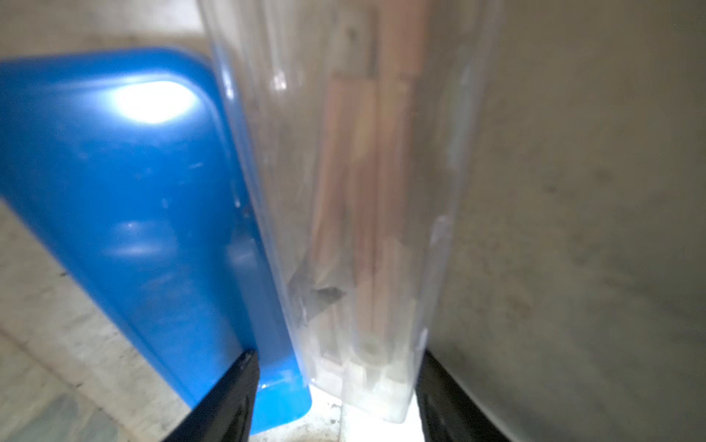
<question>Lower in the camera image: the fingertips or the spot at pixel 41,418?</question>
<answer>the spot at pixel 41,418</answer>
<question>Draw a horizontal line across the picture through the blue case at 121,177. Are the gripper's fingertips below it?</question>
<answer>yes</answer>
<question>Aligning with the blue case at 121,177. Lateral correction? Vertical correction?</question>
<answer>left: 5.7 centimetres and up: 6.9 centimetres</answer>
